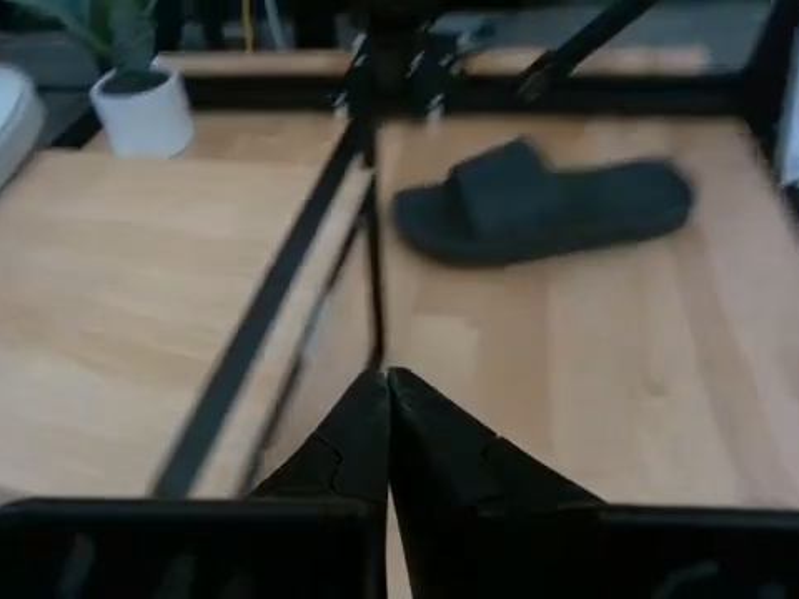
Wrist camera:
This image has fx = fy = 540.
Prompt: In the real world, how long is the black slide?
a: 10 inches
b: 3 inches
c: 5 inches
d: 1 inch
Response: a

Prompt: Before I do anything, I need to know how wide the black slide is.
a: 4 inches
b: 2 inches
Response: a

